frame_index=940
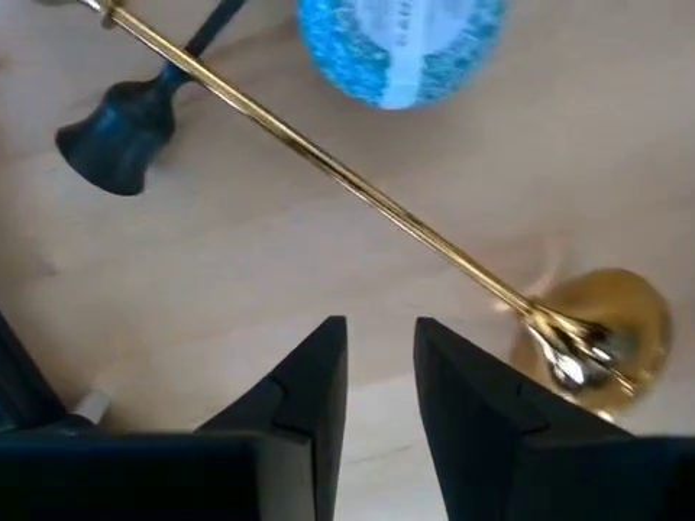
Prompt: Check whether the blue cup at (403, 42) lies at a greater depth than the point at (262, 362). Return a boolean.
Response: false

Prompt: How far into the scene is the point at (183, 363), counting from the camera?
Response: 0.209 m

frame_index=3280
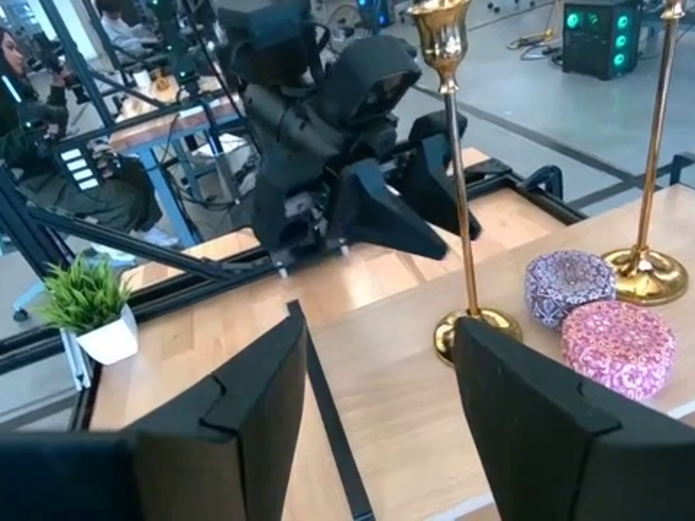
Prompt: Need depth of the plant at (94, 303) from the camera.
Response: 0.627 m

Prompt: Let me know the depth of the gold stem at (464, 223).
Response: 0.297 m

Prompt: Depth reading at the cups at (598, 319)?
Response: 0.305 m

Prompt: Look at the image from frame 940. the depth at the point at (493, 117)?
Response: 0.175 m

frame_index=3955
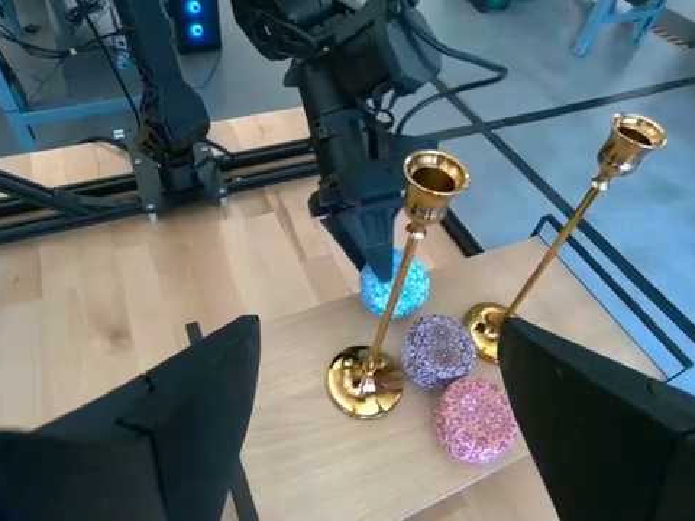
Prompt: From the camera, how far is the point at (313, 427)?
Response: 0.385 m

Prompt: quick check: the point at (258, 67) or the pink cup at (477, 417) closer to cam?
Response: the pink cup at (477, 417)

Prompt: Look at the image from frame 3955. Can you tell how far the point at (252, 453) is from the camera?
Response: 0.367 m

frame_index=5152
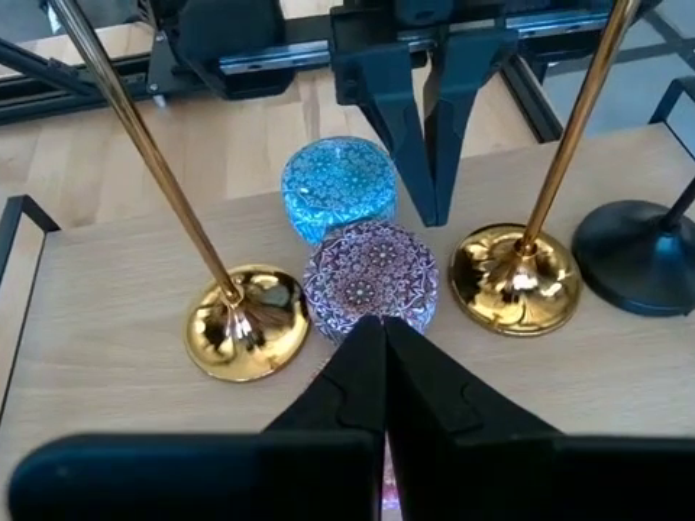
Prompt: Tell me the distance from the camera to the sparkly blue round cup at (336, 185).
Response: 0.244 m

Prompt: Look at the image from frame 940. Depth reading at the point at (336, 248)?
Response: 0.192 m

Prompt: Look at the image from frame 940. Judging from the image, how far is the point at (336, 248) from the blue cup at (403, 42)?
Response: 0.088 m

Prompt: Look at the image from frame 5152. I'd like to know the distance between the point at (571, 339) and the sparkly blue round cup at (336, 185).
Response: 0.139 m

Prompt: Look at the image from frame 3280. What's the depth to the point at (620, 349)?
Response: 0.282 m

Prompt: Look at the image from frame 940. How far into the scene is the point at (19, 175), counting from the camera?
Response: 0.173 m

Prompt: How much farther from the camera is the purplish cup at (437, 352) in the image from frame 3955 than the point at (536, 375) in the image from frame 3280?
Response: 0.323 m

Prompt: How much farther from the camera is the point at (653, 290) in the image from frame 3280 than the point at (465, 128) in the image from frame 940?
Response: 0.182 m

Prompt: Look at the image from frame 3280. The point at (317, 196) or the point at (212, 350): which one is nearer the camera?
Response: the point at (317, 196)

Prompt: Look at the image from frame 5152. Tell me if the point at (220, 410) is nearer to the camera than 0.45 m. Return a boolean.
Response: true

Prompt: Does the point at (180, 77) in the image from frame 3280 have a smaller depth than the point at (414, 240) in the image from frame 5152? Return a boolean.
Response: false

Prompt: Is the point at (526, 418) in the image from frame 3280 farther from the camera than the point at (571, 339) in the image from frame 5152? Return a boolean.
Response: false

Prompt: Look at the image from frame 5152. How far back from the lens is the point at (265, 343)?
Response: 0.233 m

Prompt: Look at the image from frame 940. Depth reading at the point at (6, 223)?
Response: 0.180 m

